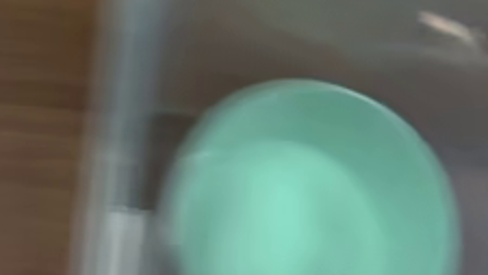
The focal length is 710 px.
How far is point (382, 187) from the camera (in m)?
0.321
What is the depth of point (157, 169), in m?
0.352
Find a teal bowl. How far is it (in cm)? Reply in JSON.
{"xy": [309, 208], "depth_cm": 33.5}
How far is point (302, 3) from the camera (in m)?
0.260
